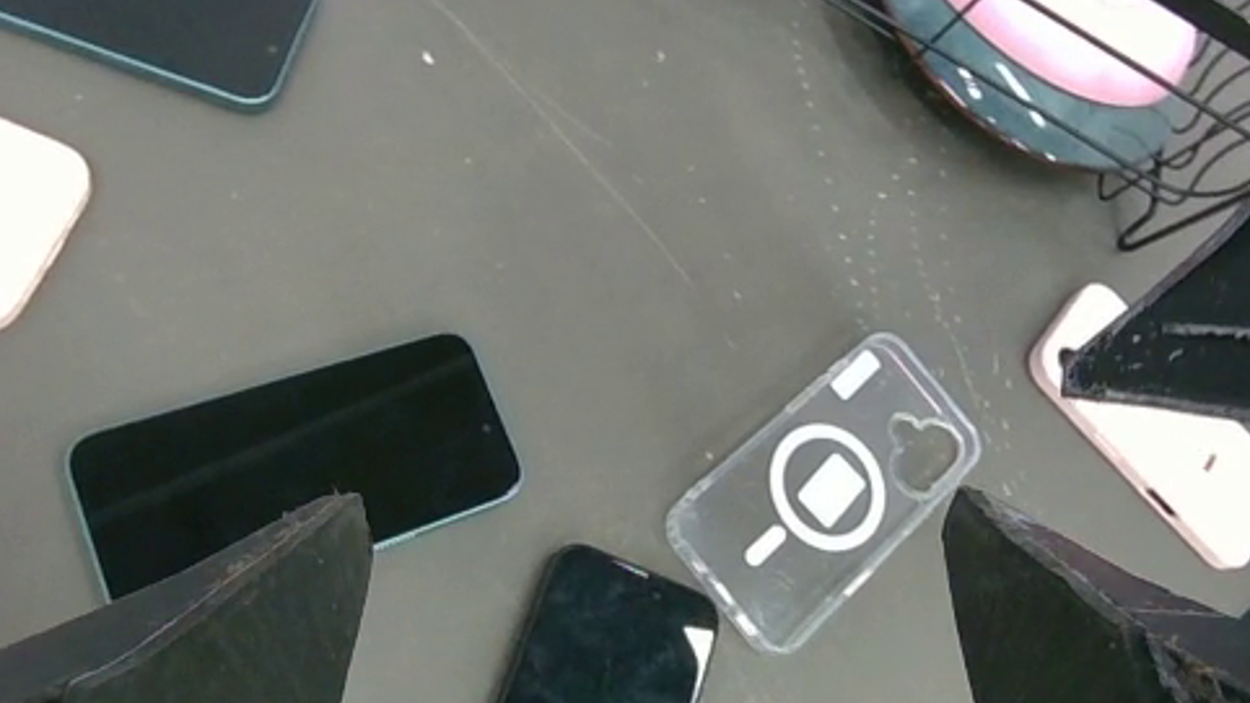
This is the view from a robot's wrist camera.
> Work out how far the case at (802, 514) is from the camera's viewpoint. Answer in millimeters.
432 mm
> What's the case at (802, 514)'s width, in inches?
3.0 in
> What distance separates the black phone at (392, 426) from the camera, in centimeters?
37.6 cm
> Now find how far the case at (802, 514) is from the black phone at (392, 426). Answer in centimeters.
17.5 cm
